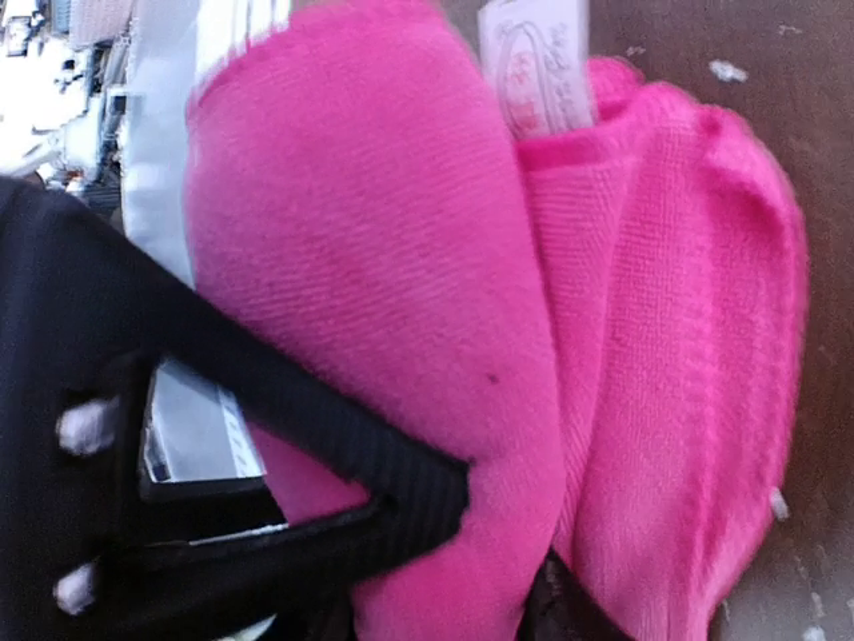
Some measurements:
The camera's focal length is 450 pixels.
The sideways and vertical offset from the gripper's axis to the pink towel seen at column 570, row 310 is two centimetres to the right and six centimetres up.
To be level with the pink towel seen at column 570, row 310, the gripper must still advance one centimetre.
